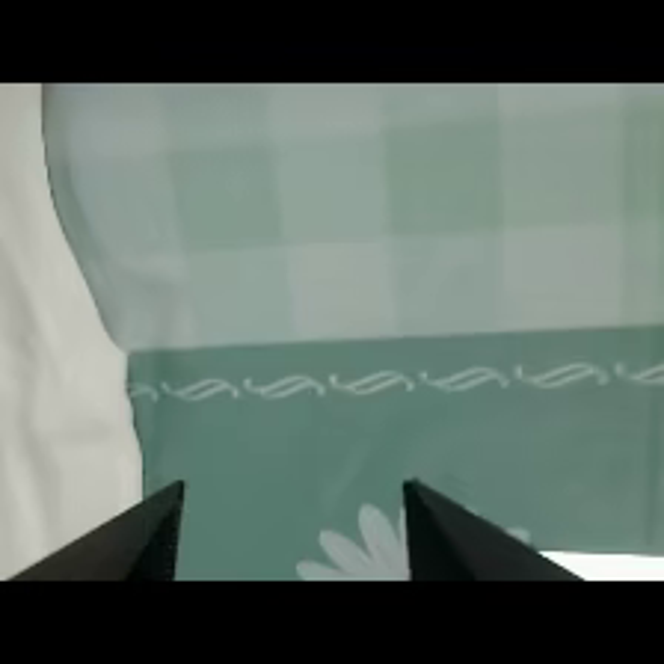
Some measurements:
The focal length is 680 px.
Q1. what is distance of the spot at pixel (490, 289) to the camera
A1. 263 mm.

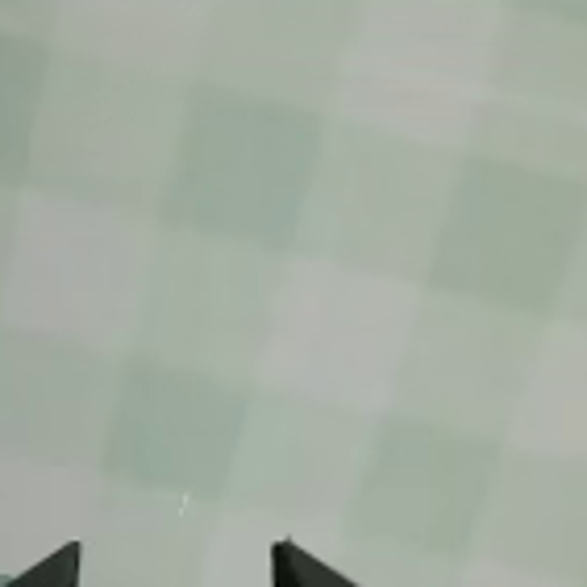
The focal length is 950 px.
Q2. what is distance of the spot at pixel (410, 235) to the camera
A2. 293 mm.

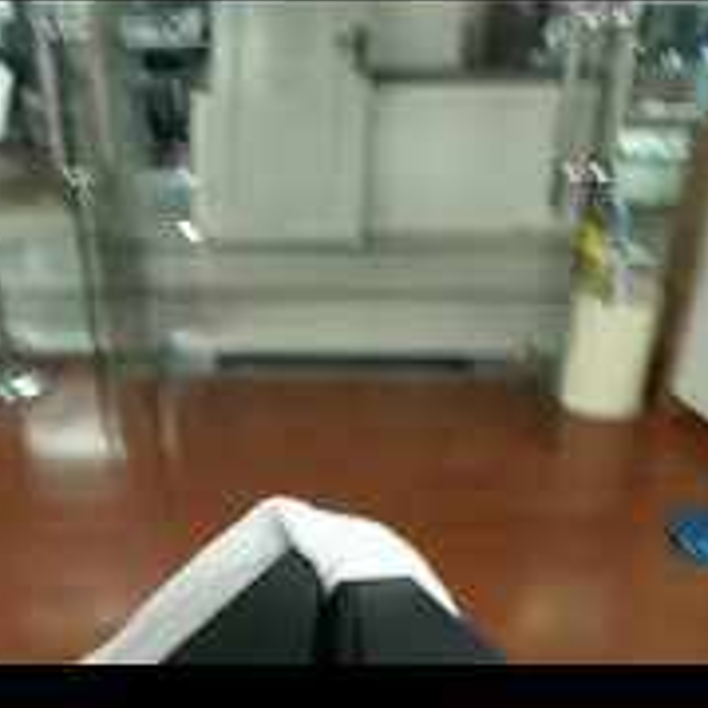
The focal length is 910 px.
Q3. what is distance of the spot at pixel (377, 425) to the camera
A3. 2409 mm.

